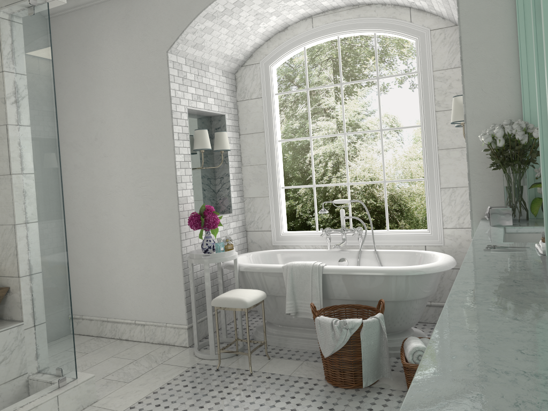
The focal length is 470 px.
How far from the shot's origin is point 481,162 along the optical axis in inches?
128

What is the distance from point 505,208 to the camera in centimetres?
281

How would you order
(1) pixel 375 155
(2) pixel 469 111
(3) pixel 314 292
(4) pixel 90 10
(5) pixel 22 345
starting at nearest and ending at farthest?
(5) pixel 22 345, (2) pixel 469 111, (3) pixel 314 292, (4) pixel 90 10, (1) pixel 375 155

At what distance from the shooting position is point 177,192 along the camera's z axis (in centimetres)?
439

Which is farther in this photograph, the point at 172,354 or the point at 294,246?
the point at 294,246

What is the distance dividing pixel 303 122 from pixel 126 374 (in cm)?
755

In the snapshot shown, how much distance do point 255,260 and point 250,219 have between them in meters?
0.67

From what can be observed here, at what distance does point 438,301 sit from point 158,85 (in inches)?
132

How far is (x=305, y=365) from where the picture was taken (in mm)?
3805

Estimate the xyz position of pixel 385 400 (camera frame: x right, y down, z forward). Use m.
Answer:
(0.73, 1.42, 3.14)

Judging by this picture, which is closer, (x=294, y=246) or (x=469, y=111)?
(x=469, y=111)

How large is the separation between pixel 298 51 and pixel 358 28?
707mm

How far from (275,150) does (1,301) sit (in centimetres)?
310

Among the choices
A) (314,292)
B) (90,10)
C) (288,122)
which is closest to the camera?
(314,292)

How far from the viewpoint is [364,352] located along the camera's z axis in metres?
3.24

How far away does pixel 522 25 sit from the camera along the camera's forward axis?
3.05 metres

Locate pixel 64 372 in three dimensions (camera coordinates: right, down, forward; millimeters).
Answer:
(-1447, 1289, 3275)

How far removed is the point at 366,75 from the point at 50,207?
7.91 metres

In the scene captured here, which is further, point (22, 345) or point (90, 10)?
point (90, 10)

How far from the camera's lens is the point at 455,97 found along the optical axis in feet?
11.9

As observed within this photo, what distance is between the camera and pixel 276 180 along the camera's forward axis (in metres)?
5.27

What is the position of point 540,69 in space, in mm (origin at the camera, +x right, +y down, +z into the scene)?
(969, -421, 1725)

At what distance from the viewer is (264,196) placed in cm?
536
